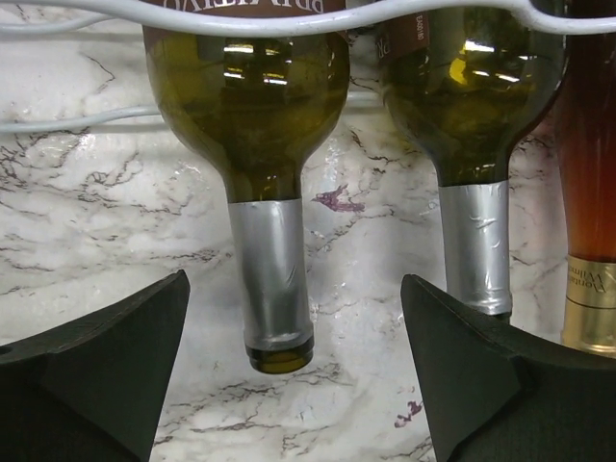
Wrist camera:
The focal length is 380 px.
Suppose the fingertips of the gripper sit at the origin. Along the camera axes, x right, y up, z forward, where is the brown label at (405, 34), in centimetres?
(4.2, 9.5, -0.8)
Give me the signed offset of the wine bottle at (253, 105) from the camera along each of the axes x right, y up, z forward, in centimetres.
(-1.9, 4.3, 12.3)
